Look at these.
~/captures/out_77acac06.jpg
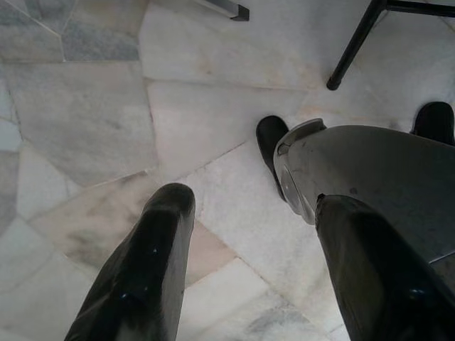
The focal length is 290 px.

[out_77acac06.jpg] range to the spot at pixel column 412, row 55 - 23.1 inches
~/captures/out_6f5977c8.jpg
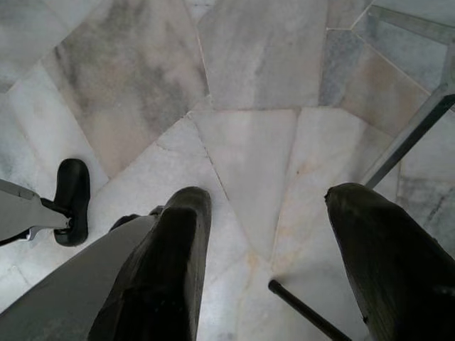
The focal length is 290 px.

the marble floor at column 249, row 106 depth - 25.3 inches
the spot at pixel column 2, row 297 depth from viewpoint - 26.5 inches
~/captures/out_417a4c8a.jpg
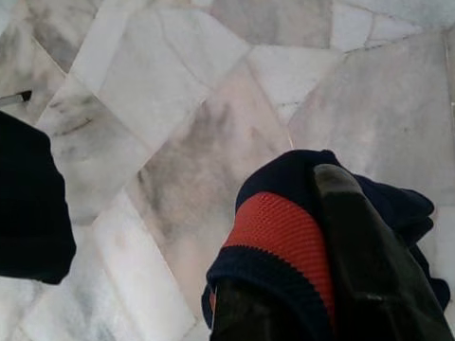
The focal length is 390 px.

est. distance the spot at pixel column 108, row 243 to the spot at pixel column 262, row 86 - 18.1 inches
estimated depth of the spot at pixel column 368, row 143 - 26.7 inches
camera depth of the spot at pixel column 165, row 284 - 29.7 inches
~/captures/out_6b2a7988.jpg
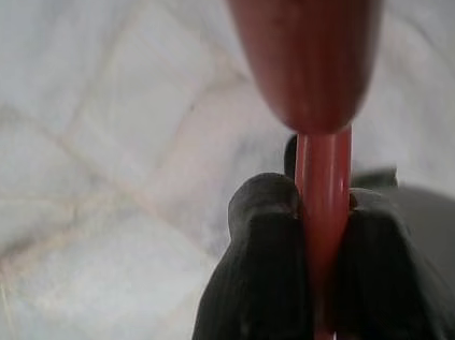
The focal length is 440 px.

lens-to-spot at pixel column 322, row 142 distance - 2.9 inches
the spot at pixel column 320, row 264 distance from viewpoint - 3.0 inches
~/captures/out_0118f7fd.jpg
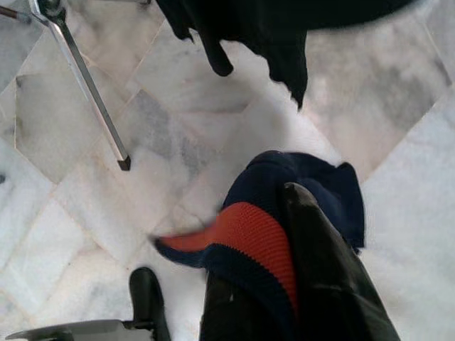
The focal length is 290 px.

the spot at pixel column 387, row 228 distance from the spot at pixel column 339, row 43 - 17.5 inches
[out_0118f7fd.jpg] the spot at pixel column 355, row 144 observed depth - 26.1 inches
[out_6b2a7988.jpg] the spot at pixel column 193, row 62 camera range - 25.6 inches
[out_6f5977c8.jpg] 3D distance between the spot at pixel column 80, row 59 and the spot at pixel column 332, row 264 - 28.9 inches
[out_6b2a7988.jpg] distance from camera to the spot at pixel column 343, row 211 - 3.0 inches
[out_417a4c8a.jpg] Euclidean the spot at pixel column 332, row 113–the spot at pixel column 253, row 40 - 9.6 inches
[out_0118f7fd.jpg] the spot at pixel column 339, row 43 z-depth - 27.1 inches
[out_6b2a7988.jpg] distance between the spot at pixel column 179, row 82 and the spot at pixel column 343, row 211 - 23.8 inches
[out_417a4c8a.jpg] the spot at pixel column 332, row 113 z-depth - 28.1 inches
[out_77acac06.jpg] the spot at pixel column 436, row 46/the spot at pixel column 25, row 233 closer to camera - the spot at pixel column 436, row 46
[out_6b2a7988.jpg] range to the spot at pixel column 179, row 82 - 25.9 inches
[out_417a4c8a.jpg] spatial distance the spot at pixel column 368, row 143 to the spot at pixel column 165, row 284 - 18.3 inches
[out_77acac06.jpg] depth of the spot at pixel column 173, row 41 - 24.0 inches
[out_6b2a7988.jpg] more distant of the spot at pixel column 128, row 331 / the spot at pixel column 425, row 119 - the spot at pixel column 128, row 331
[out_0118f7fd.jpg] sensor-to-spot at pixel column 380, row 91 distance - 26.3 inches
